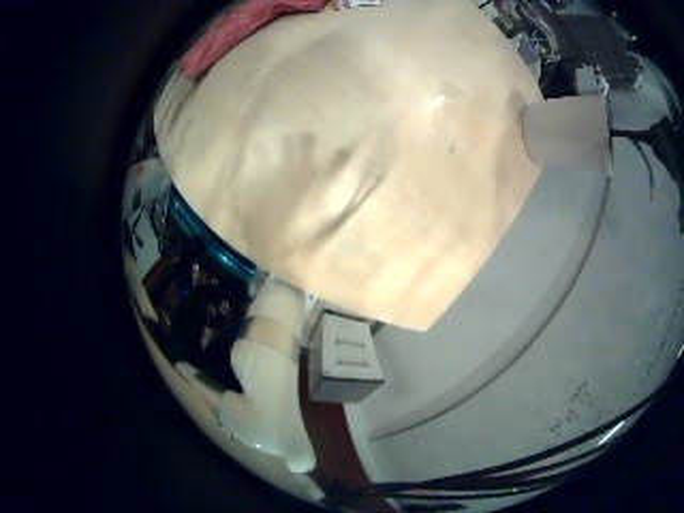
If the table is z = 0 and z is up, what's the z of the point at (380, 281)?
0.0 cm

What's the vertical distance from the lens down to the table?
23.5 cm

